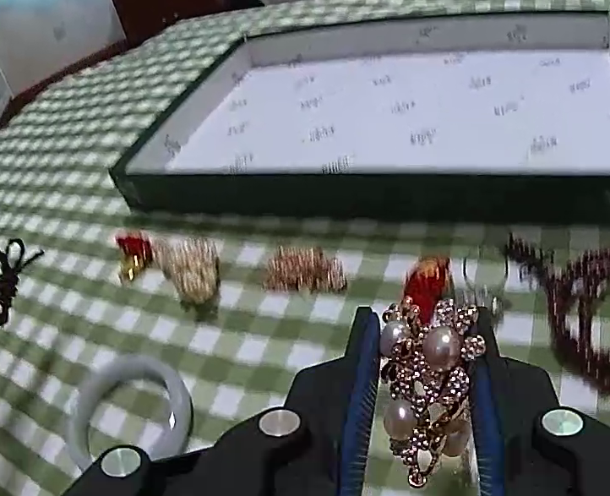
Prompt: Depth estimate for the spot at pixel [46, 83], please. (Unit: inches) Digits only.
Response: 96

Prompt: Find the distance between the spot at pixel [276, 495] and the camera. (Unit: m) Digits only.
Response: 0.07

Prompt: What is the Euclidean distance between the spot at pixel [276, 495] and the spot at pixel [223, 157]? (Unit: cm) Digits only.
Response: 33

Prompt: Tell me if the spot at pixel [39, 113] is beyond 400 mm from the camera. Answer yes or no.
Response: Yes.

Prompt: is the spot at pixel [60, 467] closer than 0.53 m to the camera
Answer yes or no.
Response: Yes.

